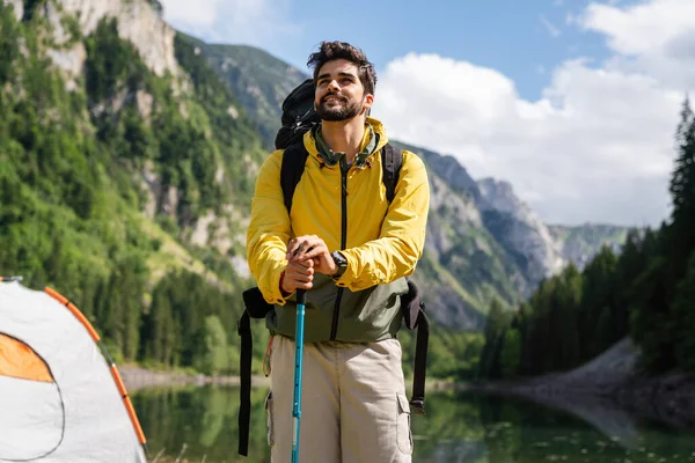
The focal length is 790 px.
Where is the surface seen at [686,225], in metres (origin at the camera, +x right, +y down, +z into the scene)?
(23.29, -0.44, 54.28)

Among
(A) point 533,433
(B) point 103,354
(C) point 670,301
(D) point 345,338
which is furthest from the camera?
(C) point 670,301

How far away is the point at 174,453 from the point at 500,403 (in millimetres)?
42893

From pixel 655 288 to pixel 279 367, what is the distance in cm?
5556

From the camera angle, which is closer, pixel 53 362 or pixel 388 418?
pixel 388 418

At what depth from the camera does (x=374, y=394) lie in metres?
4.36

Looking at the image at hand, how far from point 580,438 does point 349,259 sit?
88.0ft

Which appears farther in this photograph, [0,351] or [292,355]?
[0,351]

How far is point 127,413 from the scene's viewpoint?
37.6 feet

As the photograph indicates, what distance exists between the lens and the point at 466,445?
86.0 ft

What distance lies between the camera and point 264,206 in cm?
458

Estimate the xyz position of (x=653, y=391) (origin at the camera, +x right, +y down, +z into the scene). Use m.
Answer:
(21.14, 11.07, 54.50)

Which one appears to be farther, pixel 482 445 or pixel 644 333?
pixel 644 333

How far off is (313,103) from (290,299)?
5.39 ft

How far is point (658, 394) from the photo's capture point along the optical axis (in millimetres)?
53219

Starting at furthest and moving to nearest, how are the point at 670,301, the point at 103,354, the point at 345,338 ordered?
1. the point at 670,301
2. the point at 103,354
3. the point at 345,338

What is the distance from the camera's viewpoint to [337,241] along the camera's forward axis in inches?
177

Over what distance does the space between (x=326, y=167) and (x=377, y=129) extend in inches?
18.0

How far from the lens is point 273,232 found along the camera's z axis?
4.47 m

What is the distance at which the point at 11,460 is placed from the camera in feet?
30.3

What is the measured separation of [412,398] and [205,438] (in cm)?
2051

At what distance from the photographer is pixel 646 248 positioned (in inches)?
2862

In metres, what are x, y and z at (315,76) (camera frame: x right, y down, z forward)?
(-0.19, -0.94, 4.79)
